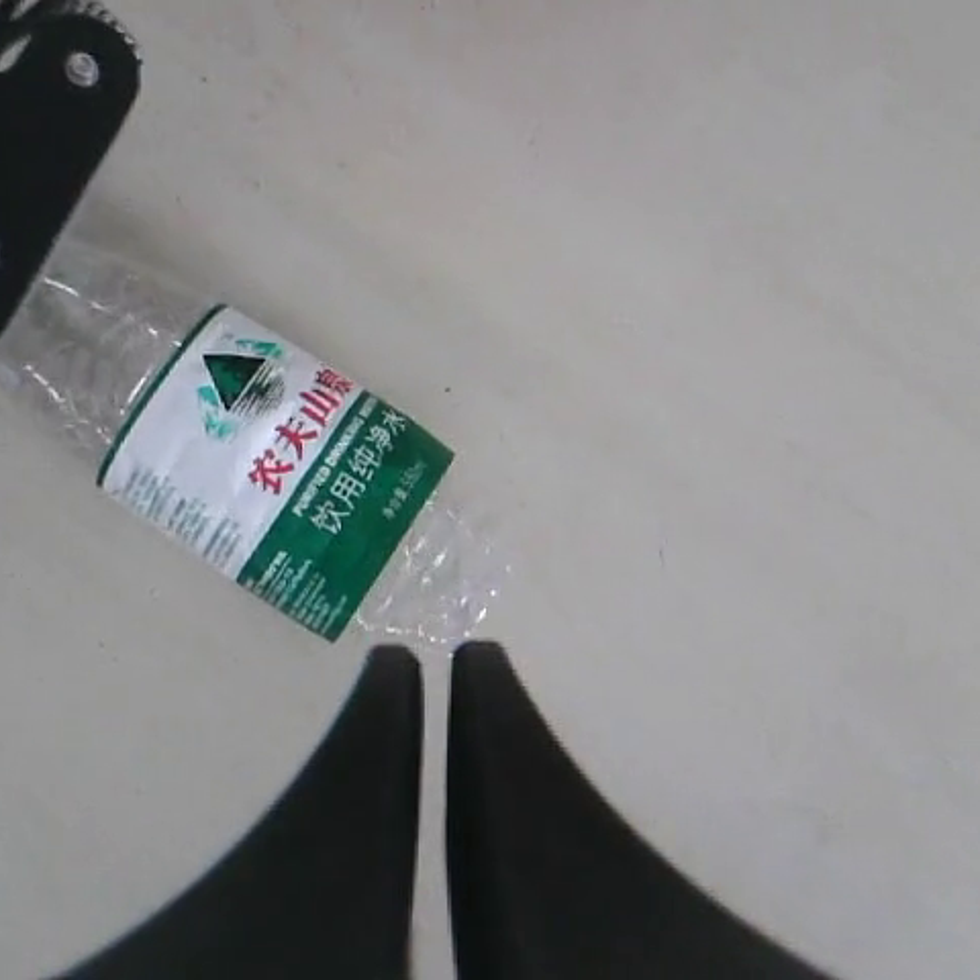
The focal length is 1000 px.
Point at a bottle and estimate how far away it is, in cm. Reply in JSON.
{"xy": [213, 427], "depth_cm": 30.7}
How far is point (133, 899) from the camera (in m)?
0.351
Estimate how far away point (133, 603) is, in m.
0.354
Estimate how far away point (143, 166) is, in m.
0.354
